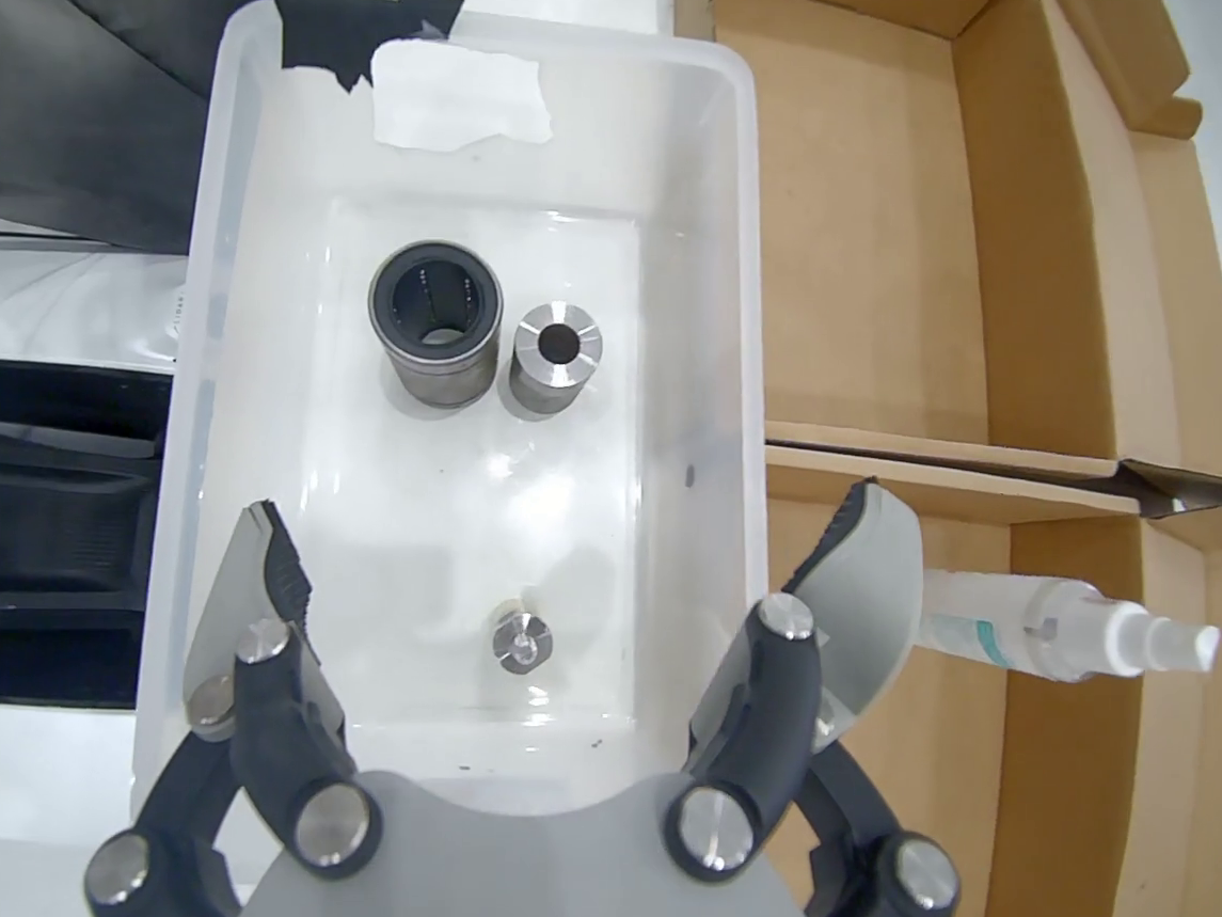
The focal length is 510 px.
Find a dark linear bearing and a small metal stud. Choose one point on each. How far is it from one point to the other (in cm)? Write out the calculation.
Dark linear bearing: pixel (437, 323), depth ≈ 24.7 cm
Small metal stud: pixel (522, 645), depth ≈ 20.7 cm
Difference in the image plane ≈ 14.9 cm
Depth difference = 24.7 − 20.7 = 4.0 cm
Distance = √(difference in the image plane² + depth difference²) = √(14.9² + 4.0²) = 15.4 cm
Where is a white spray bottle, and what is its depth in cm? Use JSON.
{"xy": [1058, 639], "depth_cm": 17.3}
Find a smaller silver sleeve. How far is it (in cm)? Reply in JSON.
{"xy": [556, 352], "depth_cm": 22.7}
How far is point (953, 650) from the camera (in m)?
0.223
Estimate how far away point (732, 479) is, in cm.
18.3
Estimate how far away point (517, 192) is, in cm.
26.7
